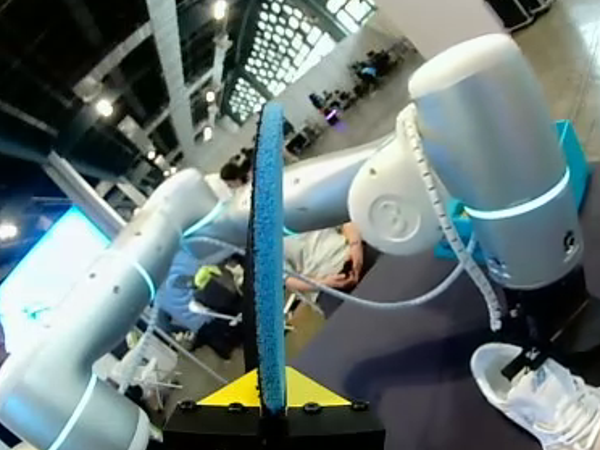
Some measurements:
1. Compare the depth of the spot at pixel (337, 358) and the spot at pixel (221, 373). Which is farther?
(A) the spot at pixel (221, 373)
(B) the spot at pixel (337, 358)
A
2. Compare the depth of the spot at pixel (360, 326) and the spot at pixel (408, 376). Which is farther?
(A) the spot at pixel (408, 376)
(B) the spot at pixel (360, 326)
B
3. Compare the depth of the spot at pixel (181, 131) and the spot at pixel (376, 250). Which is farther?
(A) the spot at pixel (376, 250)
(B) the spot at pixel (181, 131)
B
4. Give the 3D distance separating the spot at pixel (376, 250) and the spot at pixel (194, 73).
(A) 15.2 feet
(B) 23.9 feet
B
